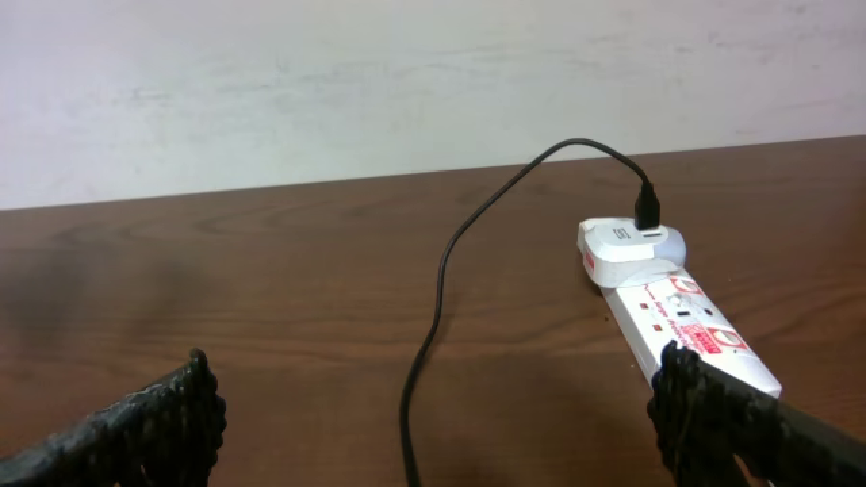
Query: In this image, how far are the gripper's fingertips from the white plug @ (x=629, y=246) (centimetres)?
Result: 26.9
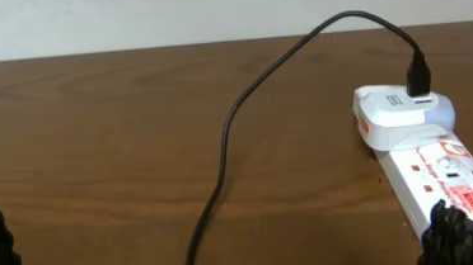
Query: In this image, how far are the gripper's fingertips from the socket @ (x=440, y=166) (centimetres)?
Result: 27.4
